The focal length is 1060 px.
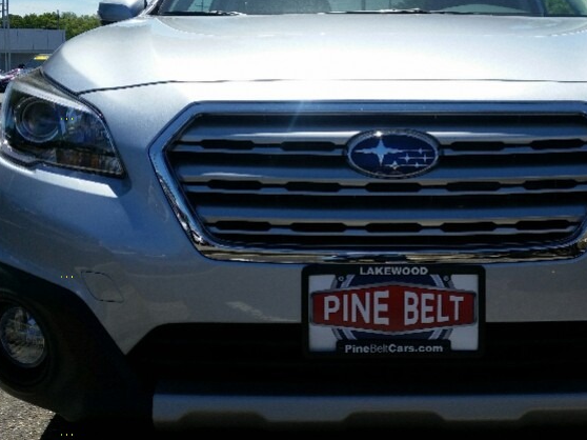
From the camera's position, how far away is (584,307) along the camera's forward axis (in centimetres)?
229

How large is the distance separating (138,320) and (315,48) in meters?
0.80

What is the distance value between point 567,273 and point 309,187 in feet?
1.95

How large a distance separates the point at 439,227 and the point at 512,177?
20 centimetres

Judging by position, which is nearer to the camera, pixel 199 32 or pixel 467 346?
pixel 467 346

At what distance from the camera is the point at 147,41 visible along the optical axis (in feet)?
9.46

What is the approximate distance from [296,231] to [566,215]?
0.60 m

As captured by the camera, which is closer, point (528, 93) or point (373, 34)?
point (528, 93)

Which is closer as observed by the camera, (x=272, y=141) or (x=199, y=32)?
(x=272, y=141)

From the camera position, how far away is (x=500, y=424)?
2.26 metres

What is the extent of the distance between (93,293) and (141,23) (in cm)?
117

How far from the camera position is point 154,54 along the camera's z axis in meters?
2.71

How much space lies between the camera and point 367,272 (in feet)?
7.61

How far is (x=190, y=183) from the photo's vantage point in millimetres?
2385

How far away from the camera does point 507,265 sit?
7.53ft

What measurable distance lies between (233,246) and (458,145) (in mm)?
545

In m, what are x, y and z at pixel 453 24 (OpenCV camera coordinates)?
(0.46, -0.57, 3.02)

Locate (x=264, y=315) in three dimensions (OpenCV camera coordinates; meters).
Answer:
(-0.06, 0.21, 2.33)

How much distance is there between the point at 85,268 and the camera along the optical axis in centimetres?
242

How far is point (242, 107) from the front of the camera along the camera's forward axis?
7.83 ft

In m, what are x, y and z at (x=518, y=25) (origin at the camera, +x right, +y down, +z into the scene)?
(0.67, -0.58, 3.08)
